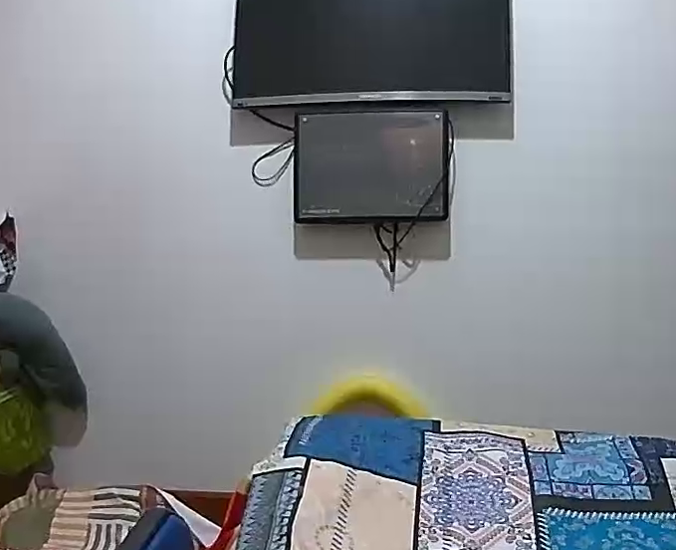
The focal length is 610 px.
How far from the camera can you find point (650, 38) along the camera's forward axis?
150.0cm

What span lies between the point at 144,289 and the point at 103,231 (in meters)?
0.218

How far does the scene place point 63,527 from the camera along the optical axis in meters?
1.038

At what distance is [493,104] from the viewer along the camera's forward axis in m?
1.559

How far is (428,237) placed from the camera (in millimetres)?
1618

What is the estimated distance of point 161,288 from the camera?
171.1cm

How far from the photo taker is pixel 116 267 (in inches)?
67.77

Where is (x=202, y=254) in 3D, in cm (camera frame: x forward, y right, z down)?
(169.1, -38.1, -6.1)

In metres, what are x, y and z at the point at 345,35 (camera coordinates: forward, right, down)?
(1.528, 0.002, -0.630)

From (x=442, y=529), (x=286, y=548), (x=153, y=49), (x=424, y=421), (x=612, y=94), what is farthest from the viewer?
(x=153, y=49)

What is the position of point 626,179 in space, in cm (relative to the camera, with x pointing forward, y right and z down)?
(154.2, 78.4, -27.9)

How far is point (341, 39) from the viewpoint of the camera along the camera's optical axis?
1529mm

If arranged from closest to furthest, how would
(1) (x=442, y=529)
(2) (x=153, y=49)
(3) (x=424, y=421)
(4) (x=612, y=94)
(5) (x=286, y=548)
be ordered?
(5) (x=286, y=548)
(1) (x=442, y=529)
(3) (x=424, y=421)
(4) (x=612, y=94)
(2) (x=153, y=49)

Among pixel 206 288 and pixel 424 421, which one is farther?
pixel 206 288

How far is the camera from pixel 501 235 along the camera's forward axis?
159.6cm

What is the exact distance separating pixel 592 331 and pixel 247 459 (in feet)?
3.484

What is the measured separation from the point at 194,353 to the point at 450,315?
731mm

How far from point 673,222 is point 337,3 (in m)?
1.109

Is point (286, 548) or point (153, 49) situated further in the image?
point (153, 49)

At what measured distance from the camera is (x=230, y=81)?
1581 mm

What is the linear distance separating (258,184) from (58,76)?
30.35 inches

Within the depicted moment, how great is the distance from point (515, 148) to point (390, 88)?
37.1cm

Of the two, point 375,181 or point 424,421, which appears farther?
point 375,181
